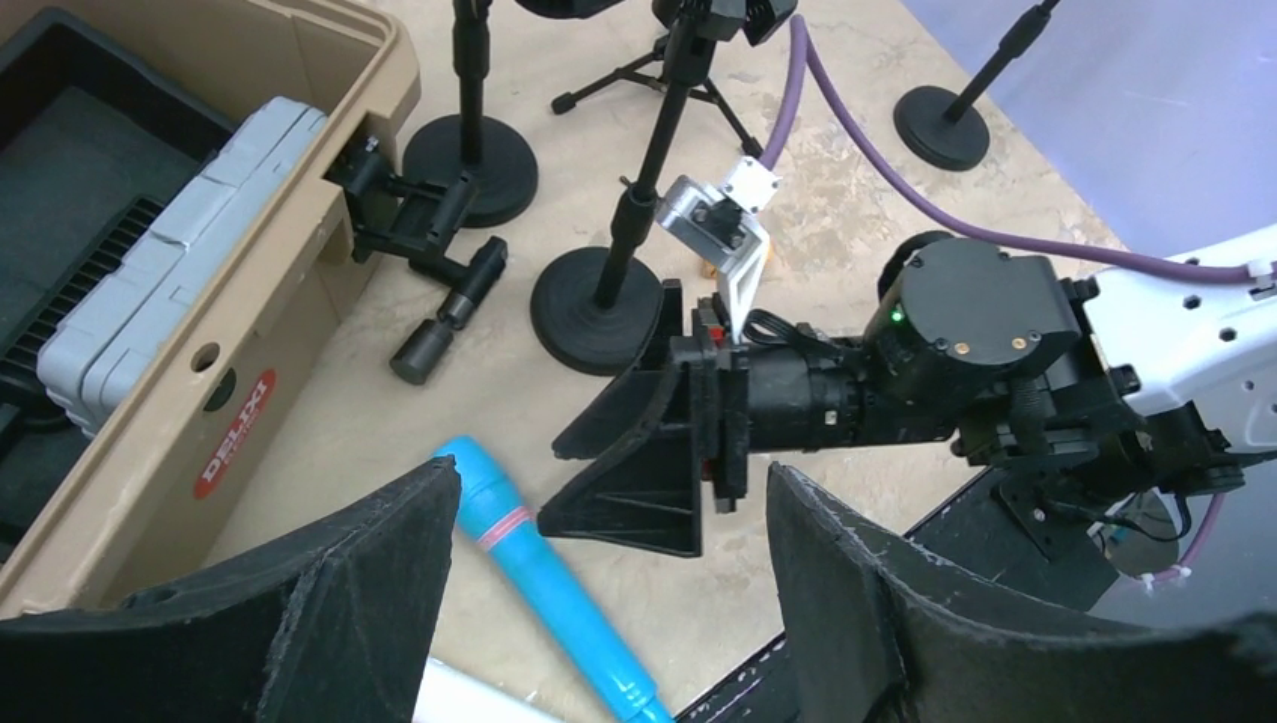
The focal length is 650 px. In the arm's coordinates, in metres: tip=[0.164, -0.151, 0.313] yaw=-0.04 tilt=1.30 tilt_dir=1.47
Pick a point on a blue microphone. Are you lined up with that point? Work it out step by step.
Blue microphone: at (551, 592)
Where the gripper would land if lowered vertically: (535, 603)
Gap right in the image ≈ 0.010 m
Gap up in the image ≈ 0.006 m
Image right, in the arm's axes = (cos(yaw), sin(yaw)) = (cos(-0.04), sin(-0.04)) = (0.999, -0.040)
Image up, in the arm's axes = (-sin(yaw), cos(yaw)) = (0.040, 0.999)
Move = gap right * image right + gap up * image up = 0.010 * (0.999, -0.040) + 0.006 * (0.040, 0.999) = (0.010, 0.006) m
New position = tip + move = (0.164, -0.151) + (0.010, 0.006) = (0.174, -0.145) m
Distance to move = sqrt(0.010^2 + 0.006^2) = 0.012 m
Lined up (within 0.02 m)? 0.012 < 0.02, so yes
